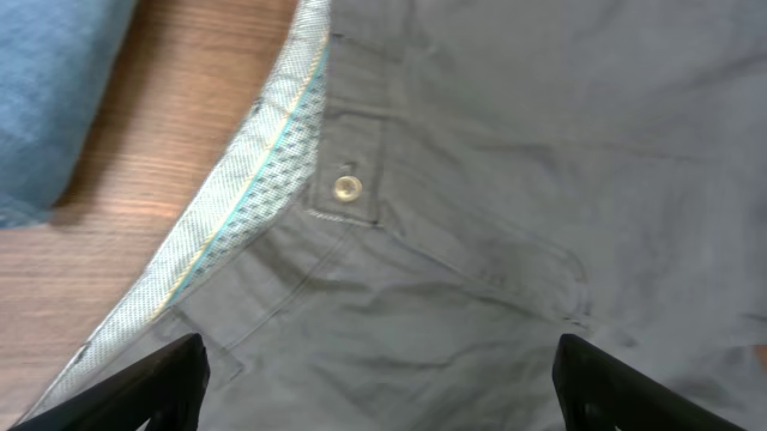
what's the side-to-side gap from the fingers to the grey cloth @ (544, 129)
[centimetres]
10.9 cm to the right
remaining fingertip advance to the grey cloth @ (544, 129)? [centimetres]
around 19.3 cm
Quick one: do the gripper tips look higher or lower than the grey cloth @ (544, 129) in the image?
lower
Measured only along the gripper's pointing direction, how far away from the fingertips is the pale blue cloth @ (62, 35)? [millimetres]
around 99 mm
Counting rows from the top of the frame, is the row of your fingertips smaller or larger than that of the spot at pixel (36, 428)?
smaller
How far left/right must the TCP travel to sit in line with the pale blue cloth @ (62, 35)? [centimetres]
12.8 cm to the left
